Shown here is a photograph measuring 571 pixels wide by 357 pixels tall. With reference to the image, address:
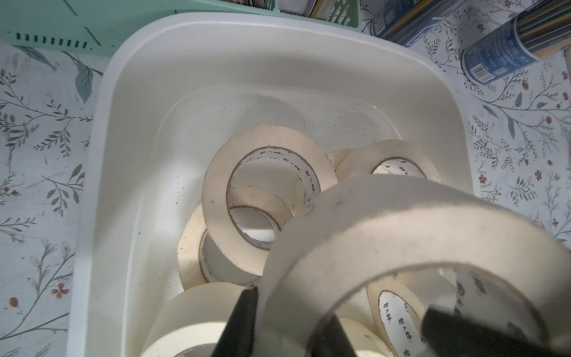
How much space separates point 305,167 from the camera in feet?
0.65

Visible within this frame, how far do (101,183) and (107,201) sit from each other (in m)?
0.01

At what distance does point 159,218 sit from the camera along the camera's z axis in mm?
220

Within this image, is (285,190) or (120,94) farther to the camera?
(285,190)

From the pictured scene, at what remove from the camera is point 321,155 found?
0.637ft

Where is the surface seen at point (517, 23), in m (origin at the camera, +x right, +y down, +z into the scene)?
(0.304, -0.190, 0.293)

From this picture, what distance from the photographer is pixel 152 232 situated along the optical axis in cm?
21.7

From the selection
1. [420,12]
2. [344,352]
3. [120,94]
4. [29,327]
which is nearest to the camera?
[344,352]

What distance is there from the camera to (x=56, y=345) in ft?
0.62

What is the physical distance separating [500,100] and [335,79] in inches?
13.08

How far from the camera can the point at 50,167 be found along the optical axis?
201mm

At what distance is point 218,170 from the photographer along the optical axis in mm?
171

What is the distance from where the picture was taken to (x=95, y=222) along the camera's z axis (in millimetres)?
133

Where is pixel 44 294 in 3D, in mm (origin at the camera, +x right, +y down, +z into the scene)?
(-215, 97, 192)

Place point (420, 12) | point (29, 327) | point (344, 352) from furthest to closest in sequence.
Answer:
1. point (420, 12)
2. point (29, 327)
3. point (344, 352)

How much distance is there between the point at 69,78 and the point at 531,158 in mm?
649

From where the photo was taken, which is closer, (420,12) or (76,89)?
(76,89)

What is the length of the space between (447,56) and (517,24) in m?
0.08

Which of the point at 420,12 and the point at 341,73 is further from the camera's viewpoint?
the point at 420,12

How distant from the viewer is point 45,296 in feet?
0.63

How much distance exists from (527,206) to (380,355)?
14.33 inches

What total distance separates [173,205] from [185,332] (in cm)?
11.5

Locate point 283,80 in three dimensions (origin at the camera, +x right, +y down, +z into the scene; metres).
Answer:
(-0.002, -0.100, 0.239)
